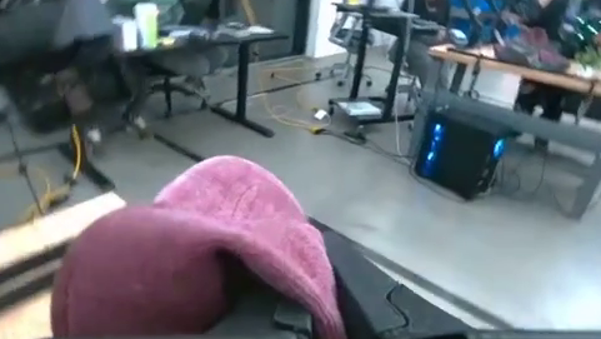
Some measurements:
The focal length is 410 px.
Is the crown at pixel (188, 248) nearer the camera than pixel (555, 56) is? Yes
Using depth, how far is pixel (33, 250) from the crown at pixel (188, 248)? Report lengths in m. 0.710
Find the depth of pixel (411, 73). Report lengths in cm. 355.3
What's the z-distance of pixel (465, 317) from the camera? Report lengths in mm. 1786
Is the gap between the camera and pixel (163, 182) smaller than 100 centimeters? No
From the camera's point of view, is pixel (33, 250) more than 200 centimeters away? No
